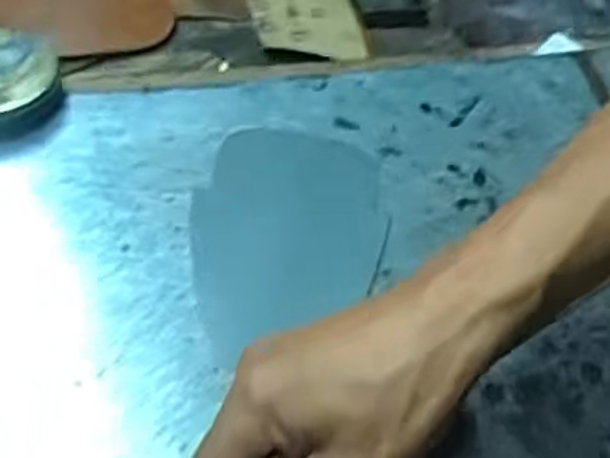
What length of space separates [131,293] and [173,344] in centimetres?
3.7

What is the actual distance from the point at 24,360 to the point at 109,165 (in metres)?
0.130

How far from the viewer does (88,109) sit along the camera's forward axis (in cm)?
51.7

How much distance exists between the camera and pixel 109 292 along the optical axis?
1.421ft

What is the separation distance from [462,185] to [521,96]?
0.294 ft

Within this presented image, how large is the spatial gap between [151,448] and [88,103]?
233 mm

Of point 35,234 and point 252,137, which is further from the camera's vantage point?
point 252,137

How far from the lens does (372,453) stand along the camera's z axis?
0.999 ft

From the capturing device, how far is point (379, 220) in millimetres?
479

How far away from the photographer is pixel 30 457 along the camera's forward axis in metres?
0.373

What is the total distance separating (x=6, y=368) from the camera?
39.8cm

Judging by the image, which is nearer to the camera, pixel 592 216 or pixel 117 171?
pixel 592 216

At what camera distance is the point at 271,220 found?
1.547 feet

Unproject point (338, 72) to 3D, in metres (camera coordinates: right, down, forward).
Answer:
(0.022, -0.101, 0.556)

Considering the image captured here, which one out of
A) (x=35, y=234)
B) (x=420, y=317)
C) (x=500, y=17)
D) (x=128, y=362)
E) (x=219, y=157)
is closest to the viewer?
(x=420, y=317)

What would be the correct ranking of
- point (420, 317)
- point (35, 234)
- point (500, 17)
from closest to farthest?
point (420, 317)
point (35, 234)
point (500, 17)

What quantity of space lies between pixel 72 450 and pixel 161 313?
0.262 ft

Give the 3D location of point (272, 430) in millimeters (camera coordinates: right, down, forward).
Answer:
(-12, 72, 314)

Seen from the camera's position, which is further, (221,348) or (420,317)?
(221,348)

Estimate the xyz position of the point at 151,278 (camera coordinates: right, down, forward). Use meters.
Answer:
(-0.078, 0.025, 0.439)

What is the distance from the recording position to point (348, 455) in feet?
1.002

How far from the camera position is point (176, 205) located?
472 mm

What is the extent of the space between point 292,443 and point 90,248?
7.20 inches
